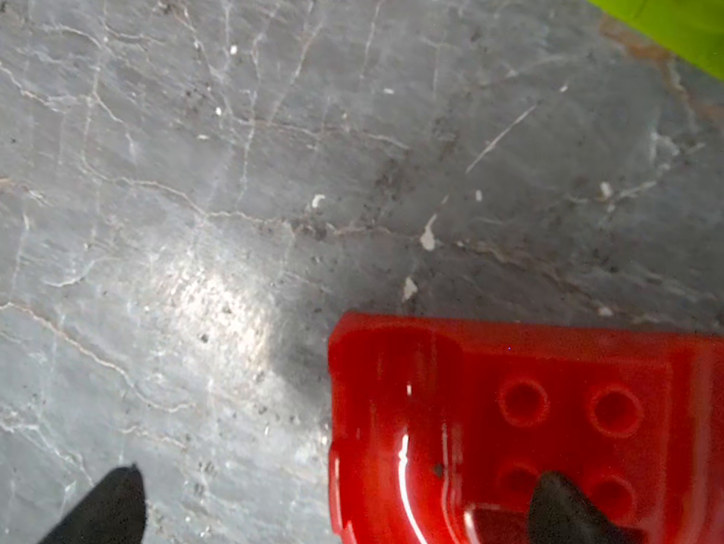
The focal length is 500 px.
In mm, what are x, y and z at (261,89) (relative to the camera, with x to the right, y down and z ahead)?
(-25, -43, 119)

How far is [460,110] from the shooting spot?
4.44 inches

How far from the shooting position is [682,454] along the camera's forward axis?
0.11m

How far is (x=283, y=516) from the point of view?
0.467 feet

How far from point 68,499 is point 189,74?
122 mm

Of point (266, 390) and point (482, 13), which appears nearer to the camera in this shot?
point (482, 13)

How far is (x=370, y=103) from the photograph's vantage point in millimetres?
116

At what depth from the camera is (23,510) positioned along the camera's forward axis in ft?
0.52

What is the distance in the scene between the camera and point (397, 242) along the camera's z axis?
0.12m

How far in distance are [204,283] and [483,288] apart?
7.1cm

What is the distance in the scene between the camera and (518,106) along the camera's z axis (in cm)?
11.1

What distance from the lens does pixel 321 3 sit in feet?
0.37

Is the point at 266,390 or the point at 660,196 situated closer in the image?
the point at 660,196

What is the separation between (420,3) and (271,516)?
0.423 feet

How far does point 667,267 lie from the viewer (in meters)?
0.11

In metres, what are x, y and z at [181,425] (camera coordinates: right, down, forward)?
(-0.050, 0.039, 0.142)

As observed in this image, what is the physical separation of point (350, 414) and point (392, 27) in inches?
3.24

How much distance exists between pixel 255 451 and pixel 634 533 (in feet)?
0.30

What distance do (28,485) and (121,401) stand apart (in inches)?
1.73

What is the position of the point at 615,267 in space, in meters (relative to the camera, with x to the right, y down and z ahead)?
(0.056, -0.002, 0.115)
